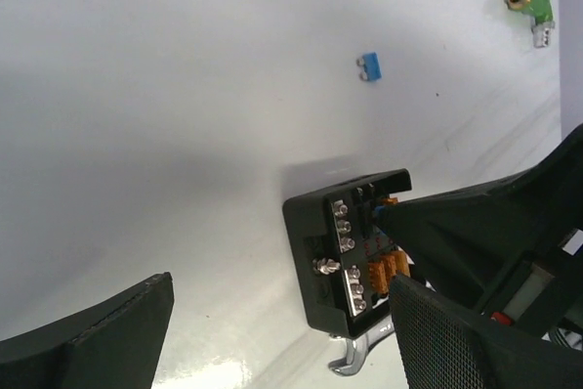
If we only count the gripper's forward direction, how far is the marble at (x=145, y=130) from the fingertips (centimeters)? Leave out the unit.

6.6

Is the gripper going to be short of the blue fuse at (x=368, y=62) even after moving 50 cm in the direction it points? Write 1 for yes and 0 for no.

0

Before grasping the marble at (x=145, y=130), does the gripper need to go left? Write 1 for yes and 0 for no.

1

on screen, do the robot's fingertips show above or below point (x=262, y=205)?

below

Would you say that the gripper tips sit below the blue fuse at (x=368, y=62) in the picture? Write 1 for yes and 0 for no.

1

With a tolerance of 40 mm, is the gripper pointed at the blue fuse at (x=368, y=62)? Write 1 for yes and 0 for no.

0

